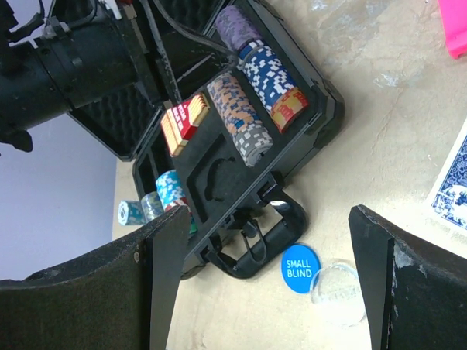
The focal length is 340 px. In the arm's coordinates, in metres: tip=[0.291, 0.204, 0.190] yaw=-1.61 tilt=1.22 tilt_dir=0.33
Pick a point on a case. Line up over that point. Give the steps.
Case: at (233, 181)
Going straight down, the gripper lands at: (425, 221)
Error right in the picture ≈ -0.201 m
Error up in the picture ≈ 0.051 m
Picture right, in the arm's axes = (cos(yaw), sin(yaw)) = (cos(-1.61), sin(-1.61)) = (-0.039, -0.999)
Picture up, in the arm's axes = (-sin(yaw), cos(yaw)) = (0.999, -0.039)
Move = error right × picture right + error up × picture up = -0.201 × (-0.039, -0.999) + 0.051 × (0.999, -0.039) = (0.059, 0.199) m
Target = tip + move = (0.291, 0.204) + (0.059, 0.199) = (0.350, 0.403) m
Distance to move = √(0.059² + 0.199²) = 0.208 m
Lined up already (within 0.02 m)? 0.208 ≥ 0.02, so no
